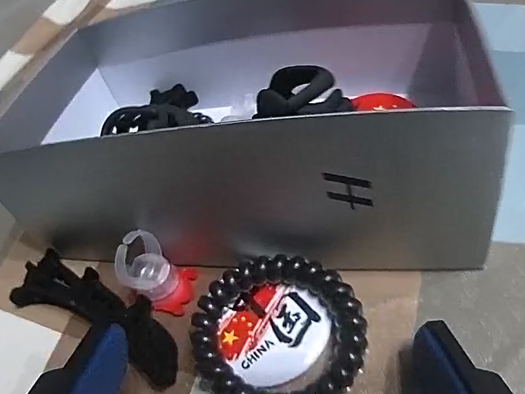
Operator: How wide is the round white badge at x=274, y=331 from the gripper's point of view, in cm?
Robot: 3.5 cm
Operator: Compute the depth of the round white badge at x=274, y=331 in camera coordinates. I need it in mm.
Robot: The depth is 132 mm.
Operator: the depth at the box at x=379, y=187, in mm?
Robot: Estimated at 115 mm.
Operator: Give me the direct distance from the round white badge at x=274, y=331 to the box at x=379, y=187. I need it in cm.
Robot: Around 5.4 cm, point to point.
